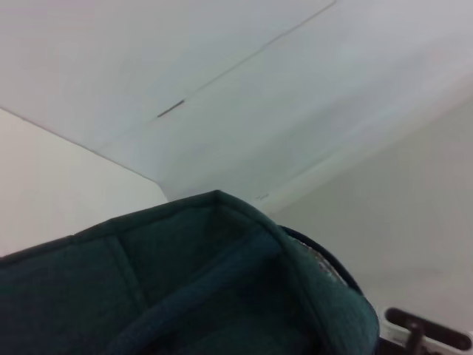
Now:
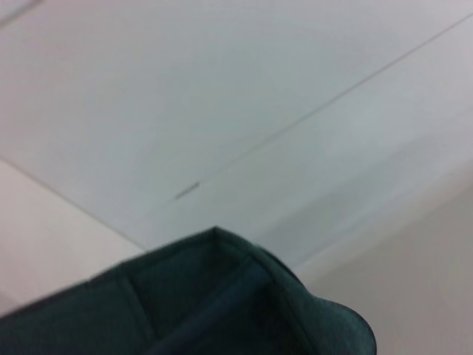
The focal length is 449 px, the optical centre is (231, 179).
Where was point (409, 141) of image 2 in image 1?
[419, 47]
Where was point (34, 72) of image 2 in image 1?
out of view
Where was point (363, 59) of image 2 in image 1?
out of view
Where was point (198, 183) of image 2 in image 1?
[182, 100]
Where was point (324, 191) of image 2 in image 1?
[322, 104]
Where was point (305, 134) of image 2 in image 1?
[304, 42]
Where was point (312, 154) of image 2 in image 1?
[311, 64]
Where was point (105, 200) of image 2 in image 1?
[76, 121]
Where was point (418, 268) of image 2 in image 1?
[416, 178]
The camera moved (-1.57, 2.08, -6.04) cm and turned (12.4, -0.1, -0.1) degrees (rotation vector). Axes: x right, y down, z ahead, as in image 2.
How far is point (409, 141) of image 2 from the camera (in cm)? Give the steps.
In image 1: (419, 47)
Lens distortion: small
Corrected for the turn = (419, 47) rotated by (-12.4, 0.1, 0.1) degrees = (413, 148)
Shift in y = 148 - 141 = 7 px, too small to triangulate
Estimated depth ≈ 91.4 cm
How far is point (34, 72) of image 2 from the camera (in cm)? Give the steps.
In image 1: out of view, so can't triangulate
Estimated depth ≈ 40.1 cm
